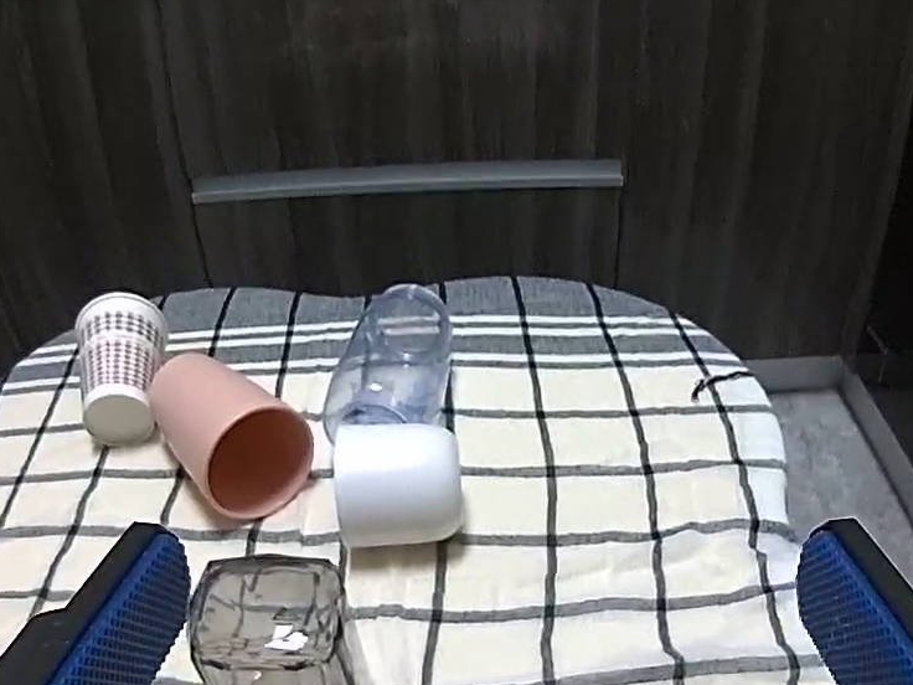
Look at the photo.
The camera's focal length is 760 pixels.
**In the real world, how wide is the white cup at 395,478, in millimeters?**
Around 66 millimeters

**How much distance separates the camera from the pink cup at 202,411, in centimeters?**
Around 41.9 centimeters

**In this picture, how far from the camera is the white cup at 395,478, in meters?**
Around 0.389 meters

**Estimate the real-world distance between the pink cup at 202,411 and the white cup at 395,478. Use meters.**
Around 0.125 meters

